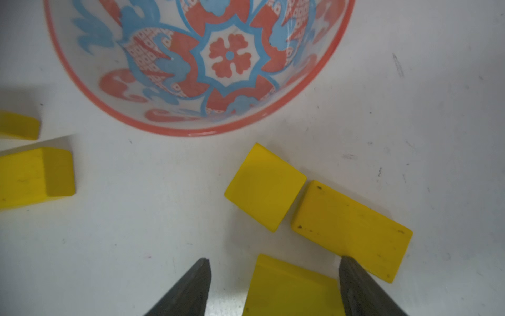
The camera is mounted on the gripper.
The forward offset of the patterned bowl seen at 186,67 from the gripper's fingertips along the gripper's pointing direction is 0.06m.
The distance separating the yellow cube seen at 263,189 from the fingertips is 0.04m.
The distance from the fingertips to the yellow block seen at 342,225 is 0.04m.
